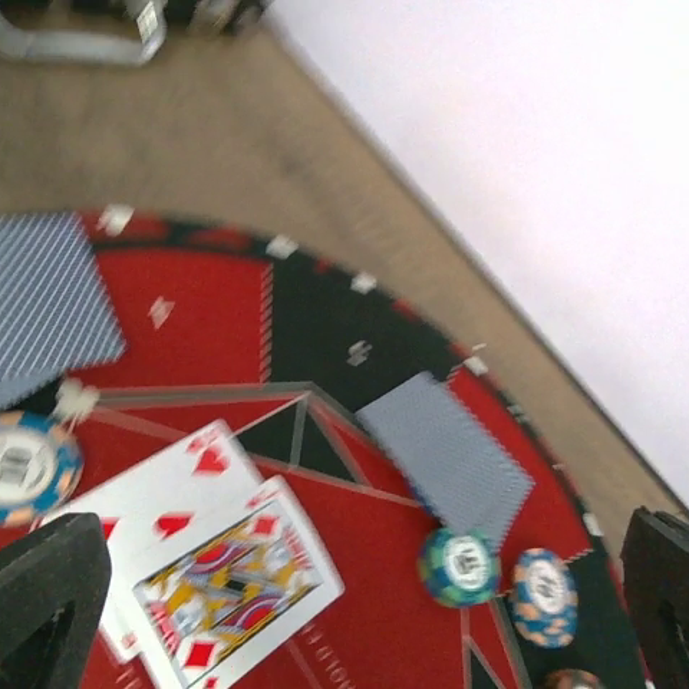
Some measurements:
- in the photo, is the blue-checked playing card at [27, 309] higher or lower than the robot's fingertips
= higher
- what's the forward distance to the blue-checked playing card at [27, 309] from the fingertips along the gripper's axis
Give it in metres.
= 0.150
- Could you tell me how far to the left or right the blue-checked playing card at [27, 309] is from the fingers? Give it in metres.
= 0.144 to the left
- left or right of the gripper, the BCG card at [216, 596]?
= left
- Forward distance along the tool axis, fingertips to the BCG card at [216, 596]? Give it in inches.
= 3.5
